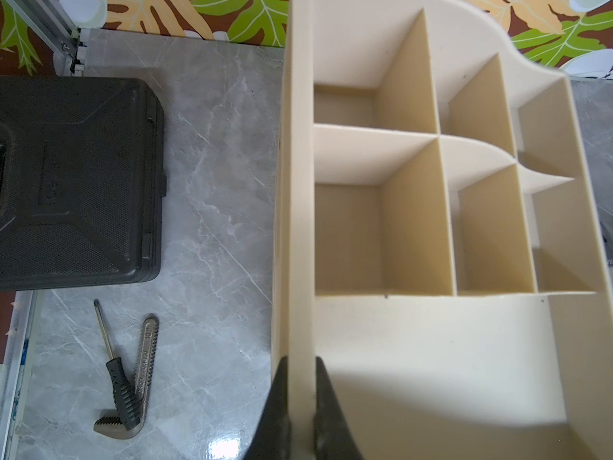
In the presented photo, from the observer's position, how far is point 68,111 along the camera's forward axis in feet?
0.945

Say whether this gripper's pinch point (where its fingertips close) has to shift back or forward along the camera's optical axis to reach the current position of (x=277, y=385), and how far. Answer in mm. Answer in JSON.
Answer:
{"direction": "back", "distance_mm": 18}

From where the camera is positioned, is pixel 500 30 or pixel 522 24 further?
pixel 522 24

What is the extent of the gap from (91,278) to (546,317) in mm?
386

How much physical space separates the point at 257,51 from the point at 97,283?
37.9cm

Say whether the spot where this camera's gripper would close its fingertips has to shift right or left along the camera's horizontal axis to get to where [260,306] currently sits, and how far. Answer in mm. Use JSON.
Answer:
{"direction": "left", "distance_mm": 58}

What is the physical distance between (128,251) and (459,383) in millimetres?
310

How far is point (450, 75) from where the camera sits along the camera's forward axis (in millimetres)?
158

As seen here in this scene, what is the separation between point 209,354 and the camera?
325mm

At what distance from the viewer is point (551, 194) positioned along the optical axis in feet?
0.514

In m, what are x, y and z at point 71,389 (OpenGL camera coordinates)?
(-0.276, -0.176, -0.297)

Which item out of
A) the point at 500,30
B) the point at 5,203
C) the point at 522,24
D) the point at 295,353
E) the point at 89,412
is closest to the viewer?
the point at 295,353

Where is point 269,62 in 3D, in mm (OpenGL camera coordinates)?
(-59, 249, -408)

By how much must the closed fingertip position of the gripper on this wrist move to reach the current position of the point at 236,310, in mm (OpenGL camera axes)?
(-90, -49, -242)

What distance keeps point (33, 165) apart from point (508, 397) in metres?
0.458

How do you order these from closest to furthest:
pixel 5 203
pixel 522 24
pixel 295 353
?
pixel 295 353
pixel 5 203
pixel 522 24

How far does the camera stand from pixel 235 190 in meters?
0.365

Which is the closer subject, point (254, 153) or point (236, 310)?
point (236, 310)

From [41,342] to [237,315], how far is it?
0.230 metres

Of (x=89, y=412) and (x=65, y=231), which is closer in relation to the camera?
(x=65, y=231)

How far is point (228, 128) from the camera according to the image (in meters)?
0.379

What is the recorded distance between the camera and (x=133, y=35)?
38.2 cm

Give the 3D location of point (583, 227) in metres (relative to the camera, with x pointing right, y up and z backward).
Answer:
(0.153, 0.002, -0.147)

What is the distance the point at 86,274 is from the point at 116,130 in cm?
15.4

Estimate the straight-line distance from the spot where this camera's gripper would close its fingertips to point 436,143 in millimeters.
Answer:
110

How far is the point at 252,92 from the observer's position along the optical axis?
1.295ft

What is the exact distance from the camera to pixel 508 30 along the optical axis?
0.423 m
